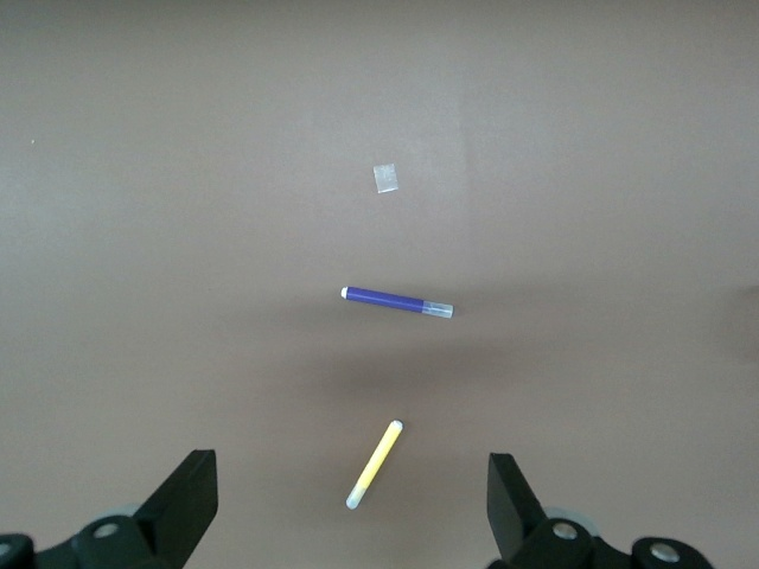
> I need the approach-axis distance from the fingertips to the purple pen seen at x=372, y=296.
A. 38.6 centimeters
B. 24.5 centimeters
A. 38.6 centimeters
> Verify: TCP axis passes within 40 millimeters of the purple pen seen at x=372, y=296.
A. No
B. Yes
B. Yes
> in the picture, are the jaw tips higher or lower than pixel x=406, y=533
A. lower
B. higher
B. higher
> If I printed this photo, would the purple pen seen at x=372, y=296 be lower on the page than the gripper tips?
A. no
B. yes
A. no
